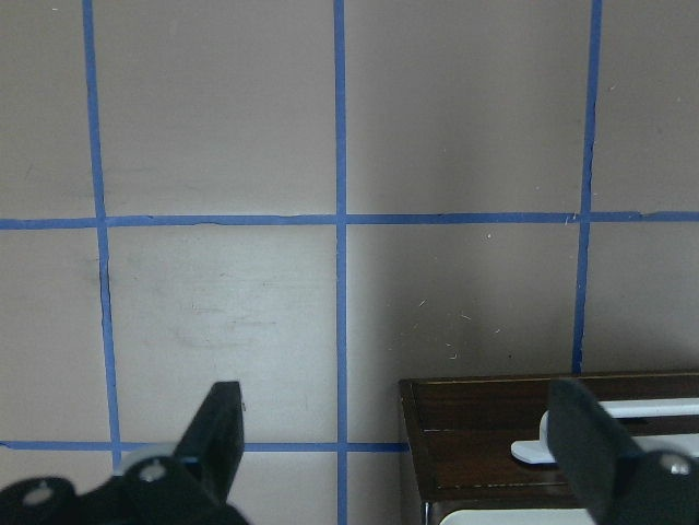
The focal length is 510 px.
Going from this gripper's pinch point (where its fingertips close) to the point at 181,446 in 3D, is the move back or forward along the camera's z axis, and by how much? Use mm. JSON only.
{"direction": "back", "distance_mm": 49}

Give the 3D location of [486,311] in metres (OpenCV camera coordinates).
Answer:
(0.128, 0.050, 0.511)

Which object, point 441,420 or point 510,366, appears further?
point 510,366

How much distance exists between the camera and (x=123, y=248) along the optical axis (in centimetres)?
50.9

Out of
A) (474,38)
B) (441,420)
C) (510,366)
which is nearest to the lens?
(441,420)

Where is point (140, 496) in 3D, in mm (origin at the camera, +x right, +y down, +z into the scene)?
(-39, 42, 92)

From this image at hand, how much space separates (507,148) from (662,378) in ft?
0.89

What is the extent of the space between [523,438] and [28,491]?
1.228 feet

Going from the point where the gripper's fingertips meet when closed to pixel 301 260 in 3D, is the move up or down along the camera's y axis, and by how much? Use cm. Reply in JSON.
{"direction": "up", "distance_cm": 3.9}

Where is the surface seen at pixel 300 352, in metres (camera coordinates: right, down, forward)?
(-0.058, 0.093, 0.519)

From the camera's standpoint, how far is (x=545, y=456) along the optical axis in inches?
14.06

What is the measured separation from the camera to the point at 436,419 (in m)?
0.43

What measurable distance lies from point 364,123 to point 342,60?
61mm

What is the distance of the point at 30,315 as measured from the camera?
518 mm

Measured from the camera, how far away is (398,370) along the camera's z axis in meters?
0.52

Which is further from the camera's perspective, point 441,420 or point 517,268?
point 517,268

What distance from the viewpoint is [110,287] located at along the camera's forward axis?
0.51m

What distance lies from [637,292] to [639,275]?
0.02 meters

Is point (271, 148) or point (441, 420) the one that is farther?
point (271, 148)

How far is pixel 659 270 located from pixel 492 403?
0.22 m

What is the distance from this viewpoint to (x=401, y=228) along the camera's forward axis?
1.649ft

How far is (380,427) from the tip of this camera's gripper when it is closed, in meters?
0.39

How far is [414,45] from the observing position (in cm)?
48.2

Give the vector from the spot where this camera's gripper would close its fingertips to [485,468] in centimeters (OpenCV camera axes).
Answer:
(7.9, 10.9, 20.3)

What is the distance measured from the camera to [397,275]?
1.668 ft

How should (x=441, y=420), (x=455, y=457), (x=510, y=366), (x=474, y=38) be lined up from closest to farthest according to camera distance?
1. (x=455, y=457)
2. (x=441, y=420)
3. (x=474, y=38)
4. (x=510, y=366)

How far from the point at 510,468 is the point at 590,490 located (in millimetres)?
266
